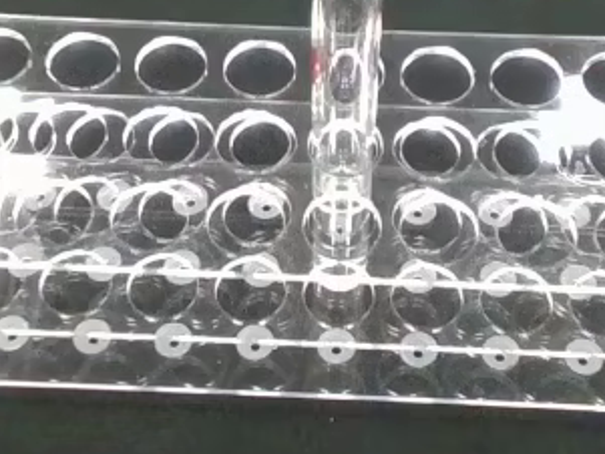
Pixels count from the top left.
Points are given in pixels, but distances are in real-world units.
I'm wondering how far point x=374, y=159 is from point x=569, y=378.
about 9.2cm
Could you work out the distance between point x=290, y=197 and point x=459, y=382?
about 7.8cm
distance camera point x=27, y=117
about 33.0cm
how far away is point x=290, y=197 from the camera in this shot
about 32.3cm
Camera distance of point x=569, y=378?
about 35.4cm
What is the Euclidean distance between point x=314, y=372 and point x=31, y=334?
about 8.2cm
